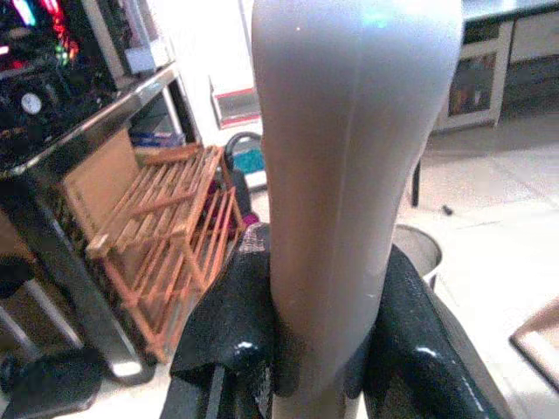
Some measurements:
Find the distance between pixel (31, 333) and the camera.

Around 102.4 centimeters

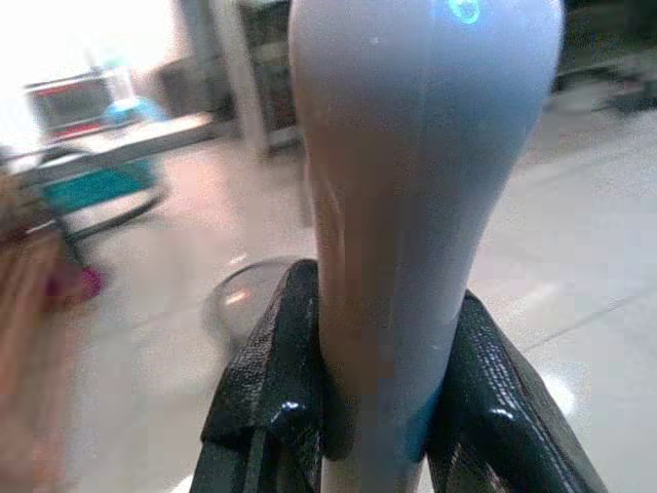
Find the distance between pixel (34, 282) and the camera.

Around 87.6 centimeters

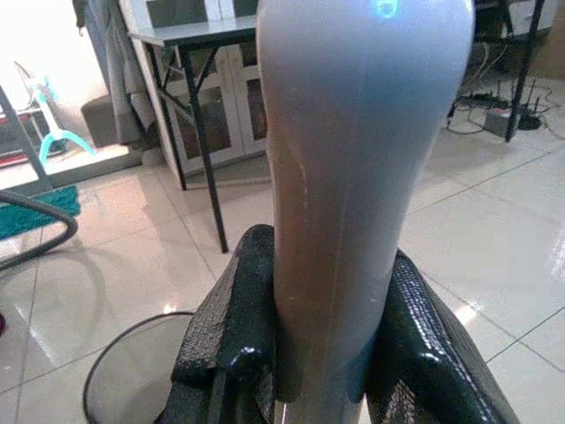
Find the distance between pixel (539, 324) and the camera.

Around 85.6 centimeters

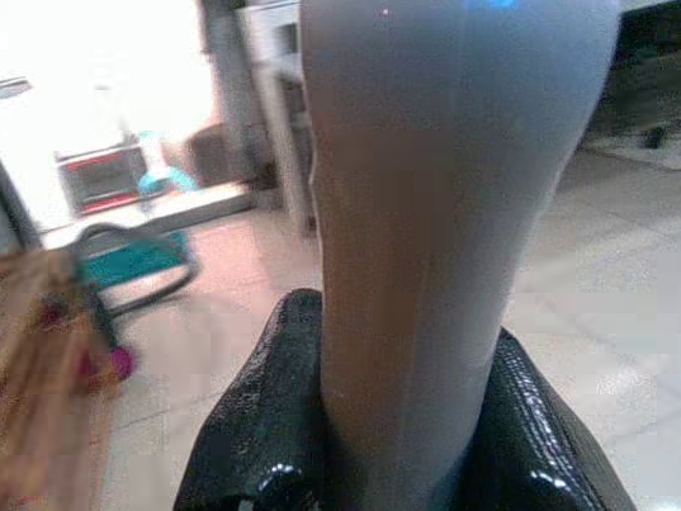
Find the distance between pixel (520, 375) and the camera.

Around 6.5 centimeters

